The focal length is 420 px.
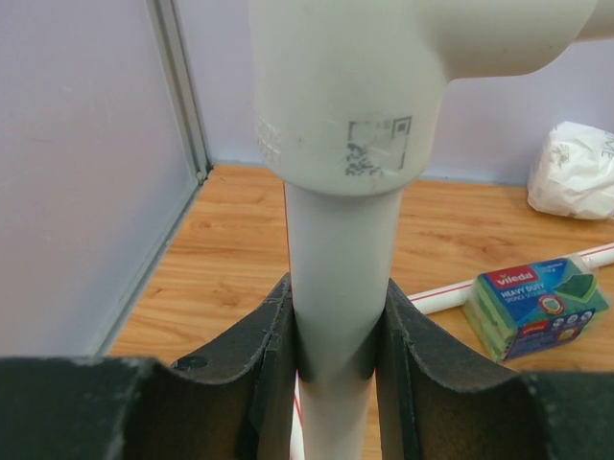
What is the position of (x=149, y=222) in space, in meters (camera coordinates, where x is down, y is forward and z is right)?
(-0.010, 0.607, -0.222)

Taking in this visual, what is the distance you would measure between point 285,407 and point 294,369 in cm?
1.7

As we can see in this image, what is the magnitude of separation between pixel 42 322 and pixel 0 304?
0.183 ft

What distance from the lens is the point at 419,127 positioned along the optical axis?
0.065 metres

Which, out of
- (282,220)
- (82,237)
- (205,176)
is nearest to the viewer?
(82,237)

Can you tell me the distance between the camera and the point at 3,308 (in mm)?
386

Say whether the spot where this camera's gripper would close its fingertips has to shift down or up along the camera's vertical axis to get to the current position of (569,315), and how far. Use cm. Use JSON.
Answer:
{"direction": "down", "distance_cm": 6.5}

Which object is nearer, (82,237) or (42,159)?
(42,159)

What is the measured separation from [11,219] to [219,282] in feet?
0.701

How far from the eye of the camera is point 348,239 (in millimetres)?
82

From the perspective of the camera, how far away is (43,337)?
0.432m

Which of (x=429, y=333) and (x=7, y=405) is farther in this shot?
(x=429, y=333)

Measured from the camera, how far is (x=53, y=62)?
0.419 m

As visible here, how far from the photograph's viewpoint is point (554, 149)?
20.64 inches

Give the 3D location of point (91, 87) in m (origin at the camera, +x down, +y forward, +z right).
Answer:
(-0.156, 0.473, -0.235)

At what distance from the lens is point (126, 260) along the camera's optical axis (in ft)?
1.831

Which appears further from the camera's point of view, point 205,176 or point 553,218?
point 205,176

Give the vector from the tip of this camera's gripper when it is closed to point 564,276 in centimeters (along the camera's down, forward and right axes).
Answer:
(3.0, 26.6, 26.2)

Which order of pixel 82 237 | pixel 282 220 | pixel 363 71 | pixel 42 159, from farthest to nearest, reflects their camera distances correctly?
pixel 282 220 → pixel 82 237 → pixel 42 159 → pixel 363 71

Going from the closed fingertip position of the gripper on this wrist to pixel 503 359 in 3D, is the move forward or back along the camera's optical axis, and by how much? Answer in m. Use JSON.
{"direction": "forward", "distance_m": 0.259}

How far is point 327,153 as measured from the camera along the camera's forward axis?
2.57 inches

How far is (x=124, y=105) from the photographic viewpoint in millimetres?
535

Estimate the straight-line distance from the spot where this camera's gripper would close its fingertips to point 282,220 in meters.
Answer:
0.450

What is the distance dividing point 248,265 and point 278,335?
44.7cm

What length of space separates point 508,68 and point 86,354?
1.758 feet

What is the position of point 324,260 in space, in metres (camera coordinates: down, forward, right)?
(0.006, 0.087, 0.004)
